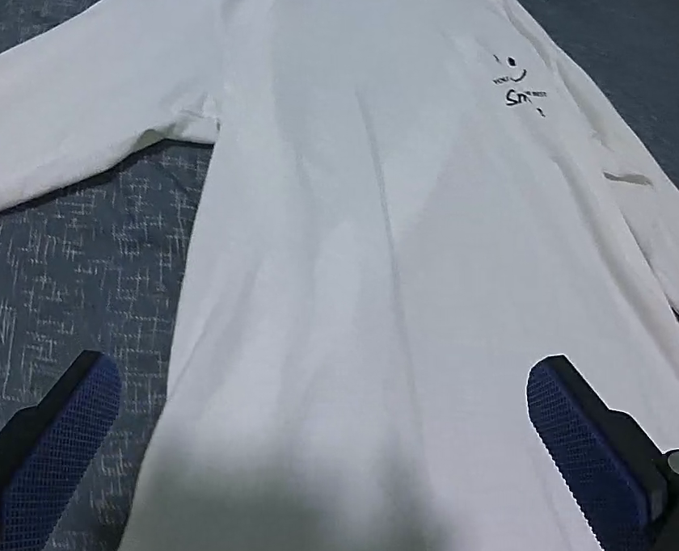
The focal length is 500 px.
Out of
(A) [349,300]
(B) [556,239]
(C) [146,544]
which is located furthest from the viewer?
(B) [556,239]

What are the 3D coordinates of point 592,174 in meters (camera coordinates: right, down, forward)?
(0.224, -0.083, 0.393)

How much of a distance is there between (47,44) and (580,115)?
469 millimetres

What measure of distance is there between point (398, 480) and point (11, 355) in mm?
204

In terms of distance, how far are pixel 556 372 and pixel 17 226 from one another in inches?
10.44

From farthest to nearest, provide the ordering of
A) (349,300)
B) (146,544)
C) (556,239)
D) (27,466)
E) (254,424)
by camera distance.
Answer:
(556,239) → (349,300) → (254,424) → (146,544) → (27,466)

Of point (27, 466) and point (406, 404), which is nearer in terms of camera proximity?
point (27, 466)

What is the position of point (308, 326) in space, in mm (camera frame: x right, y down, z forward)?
(-16, 27, 261)

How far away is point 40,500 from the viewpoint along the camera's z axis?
0.070 metres

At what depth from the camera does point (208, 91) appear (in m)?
0.295

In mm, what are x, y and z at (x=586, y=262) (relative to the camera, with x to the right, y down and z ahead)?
(188, -5, 347)

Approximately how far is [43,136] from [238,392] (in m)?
0.183

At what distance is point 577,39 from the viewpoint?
533 mm

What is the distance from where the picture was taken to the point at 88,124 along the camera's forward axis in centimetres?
25.8

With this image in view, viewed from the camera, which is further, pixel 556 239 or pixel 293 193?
pixel 556 239

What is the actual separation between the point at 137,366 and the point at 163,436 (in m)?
0.039

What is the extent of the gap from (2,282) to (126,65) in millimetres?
161

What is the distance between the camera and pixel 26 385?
8.08 inches

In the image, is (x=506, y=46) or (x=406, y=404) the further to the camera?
(x=506, y=46)

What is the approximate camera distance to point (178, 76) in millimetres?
292

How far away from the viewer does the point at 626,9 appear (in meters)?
0.646

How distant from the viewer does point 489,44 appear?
17.08 inches

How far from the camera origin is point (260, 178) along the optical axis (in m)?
0.285
